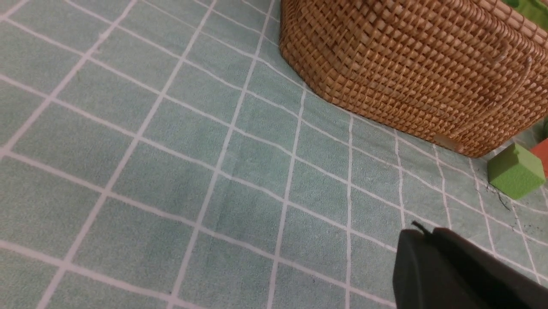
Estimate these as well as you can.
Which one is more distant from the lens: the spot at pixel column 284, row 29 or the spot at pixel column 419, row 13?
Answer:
the spot at pixel column 284, row 29
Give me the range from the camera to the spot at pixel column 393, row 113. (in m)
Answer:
about 0.338 m
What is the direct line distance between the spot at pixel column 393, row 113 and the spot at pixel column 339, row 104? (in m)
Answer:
about 0.051 m
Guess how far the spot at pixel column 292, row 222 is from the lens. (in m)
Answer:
about 0.232 m
